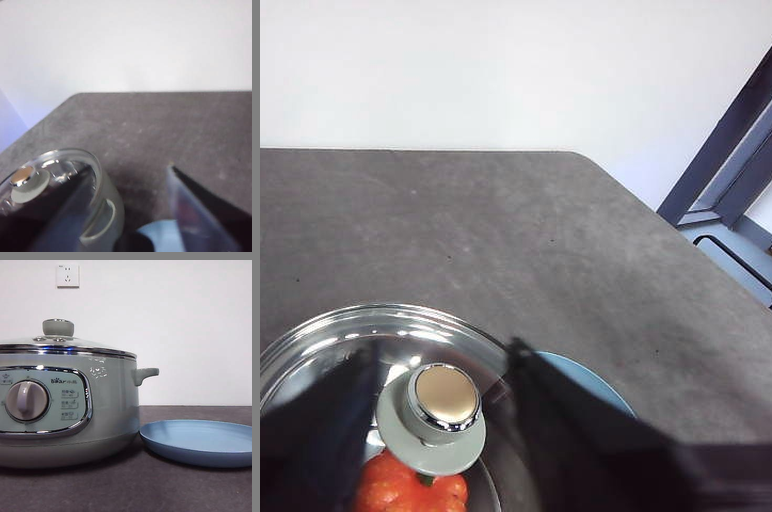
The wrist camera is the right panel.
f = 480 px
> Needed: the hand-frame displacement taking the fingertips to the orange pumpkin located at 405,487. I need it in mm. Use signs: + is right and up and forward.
(-26, -186, 136)
